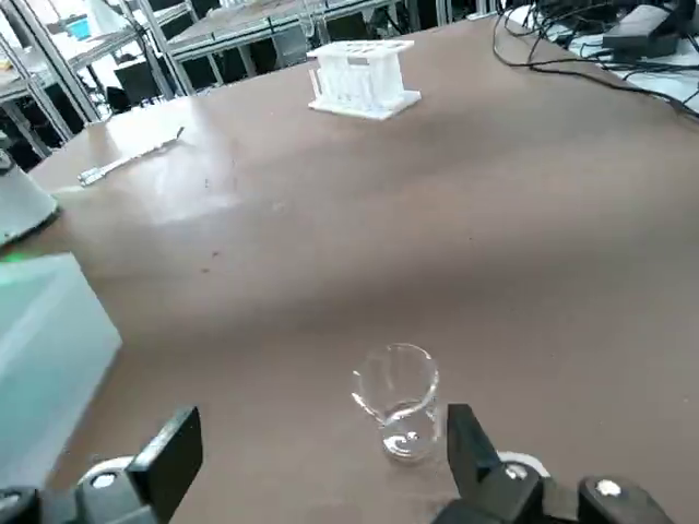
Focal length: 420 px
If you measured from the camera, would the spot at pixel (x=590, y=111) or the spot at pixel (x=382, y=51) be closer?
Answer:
The spot at pixel (x=590, y=111) is closest.
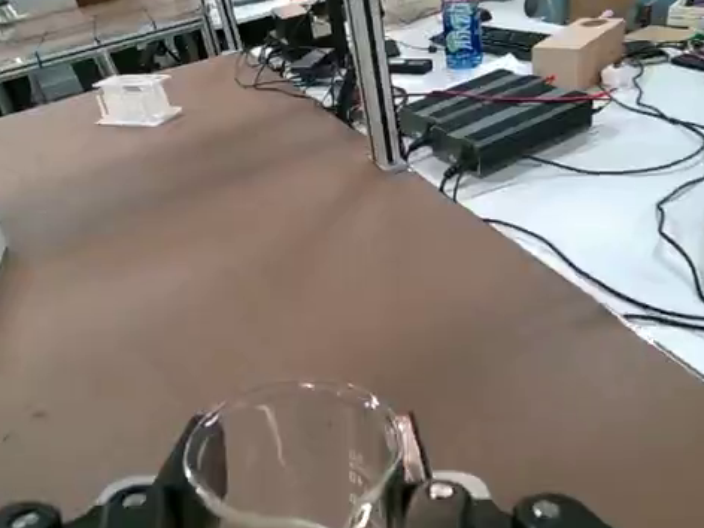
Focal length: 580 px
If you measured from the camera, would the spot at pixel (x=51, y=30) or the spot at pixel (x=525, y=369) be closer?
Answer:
The spot at pixel (x=525, y=369) is closest.
